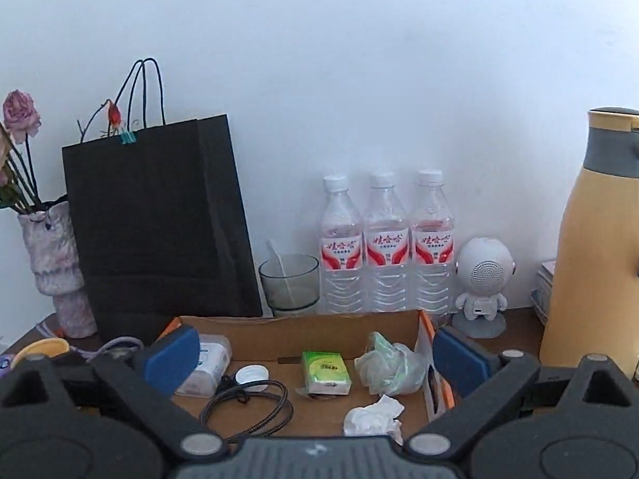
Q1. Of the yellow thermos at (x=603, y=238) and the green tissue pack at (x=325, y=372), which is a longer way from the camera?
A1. The green tissue pack.

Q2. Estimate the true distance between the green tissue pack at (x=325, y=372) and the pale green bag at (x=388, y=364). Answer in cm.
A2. 8.0 centimeters.

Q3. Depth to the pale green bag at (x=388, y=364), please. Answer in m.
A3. 0.401 meters.

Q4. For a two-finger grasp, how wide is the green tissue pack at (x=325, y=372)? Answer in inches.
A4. 2.1 inches.

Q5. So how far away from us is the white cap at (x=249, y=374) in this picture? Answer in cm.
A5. 46.1 centimeters.

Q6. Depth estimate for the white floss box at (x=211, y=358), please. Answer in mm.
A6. 457 millimeters.

